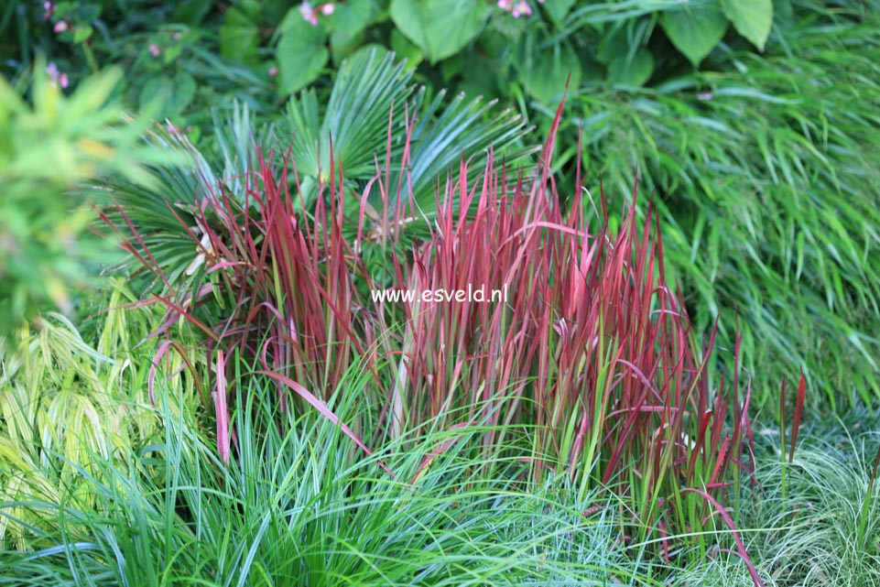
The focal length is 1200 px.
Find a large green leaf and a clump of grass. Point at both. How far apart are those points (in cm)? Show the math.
Large green leaf: at (299, 52), depth ~ 207.3 cm
Clump of grass: at (461, 358), depth ~ 138.0 cm
Offset across the image ~ 56.1 cm
Depth offset = 207.3 - 138.0 = 69.3 cm
Distance = sqrt(offset across the image**2 + depth offset**2) = sqrt(56.1**2 + 69.3**2) = 89.2 cm
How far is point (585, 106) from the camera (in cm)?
197.5
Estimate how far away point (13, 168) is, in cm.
90.8
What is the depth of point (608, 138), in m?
1.936
